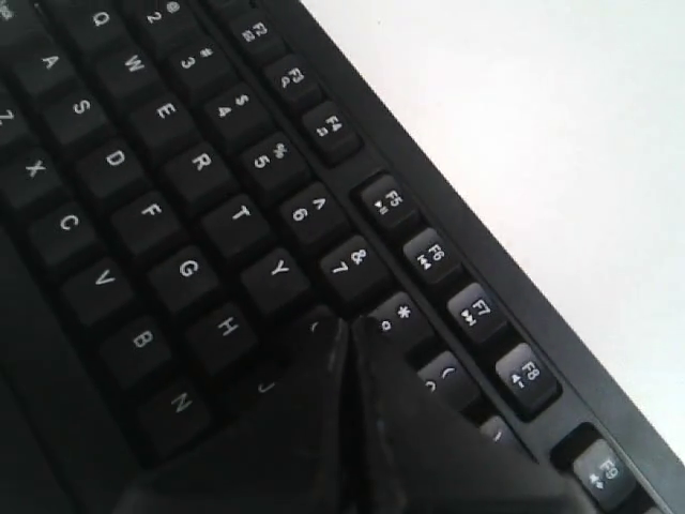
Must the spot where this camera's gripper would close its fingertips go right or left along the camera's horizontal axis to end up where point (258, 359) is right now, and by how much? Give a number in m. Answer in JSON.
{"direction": "left", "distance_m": 0.023}

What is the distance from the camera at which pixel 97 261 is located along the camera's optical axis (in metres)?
0.140

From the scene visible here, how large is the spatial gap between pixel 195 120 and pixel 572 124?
12.8cm

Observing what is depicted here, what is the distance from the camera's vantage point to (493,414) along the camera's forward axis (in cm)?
13.2

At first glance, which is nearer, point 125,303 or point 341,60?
point 125,303

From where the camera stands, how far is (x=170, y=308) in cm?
13.6

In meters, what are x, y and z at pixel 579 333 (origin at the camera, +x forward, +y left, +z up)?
(0.164, -0.073, -0.030)

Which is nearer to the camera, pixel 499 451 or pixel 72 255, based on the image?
pixel 499 451

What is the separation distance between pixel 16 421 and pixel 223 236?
0.219ft

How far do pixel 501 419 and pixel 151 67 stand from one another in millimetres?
136

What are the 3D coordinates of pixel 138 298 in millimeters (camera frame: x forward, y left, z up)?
(137, 52, -16)

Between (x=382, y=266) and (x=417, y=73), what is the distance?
0.084 metres

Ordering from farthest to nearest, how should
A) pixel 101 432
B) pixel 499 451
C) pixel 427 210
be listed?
1. pixel 427 210
2. pixel 101 432
3. pixel 499 451

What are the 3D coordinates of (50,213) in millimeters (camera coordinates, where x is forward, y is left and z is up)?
(142, 77, 6)

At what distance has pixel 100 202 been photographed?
0.469ft

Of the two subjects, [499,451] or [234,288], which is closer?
[499,451]

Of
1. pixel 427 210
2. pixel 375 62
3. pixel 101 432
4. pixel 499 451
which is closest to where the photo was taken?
pixel 499 451

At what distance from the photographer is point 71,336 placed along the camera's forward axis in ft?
0.440

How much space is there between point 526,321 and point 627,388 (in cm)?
4.8

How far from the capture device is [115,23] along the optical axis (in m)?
0.159

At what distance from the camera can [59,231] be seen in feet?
0.460

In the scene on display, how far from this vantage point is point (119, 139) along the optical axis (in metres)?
0.149

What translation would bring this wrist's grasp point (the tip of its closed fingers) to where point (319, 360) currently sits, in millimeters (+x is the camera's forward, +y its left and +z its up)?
(-27, 6, 12)

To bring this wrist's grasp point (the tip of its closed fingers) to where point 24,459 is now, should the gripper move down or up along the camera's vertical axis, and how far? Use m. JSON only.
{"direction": "down", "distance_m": 0.020}

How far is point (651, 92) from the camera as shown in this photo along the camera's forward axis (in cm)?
19.3

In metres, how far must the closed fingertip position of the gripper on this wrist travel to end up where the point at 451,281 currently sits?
0.041

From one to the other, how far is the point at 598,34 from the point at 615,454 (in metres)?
0.149
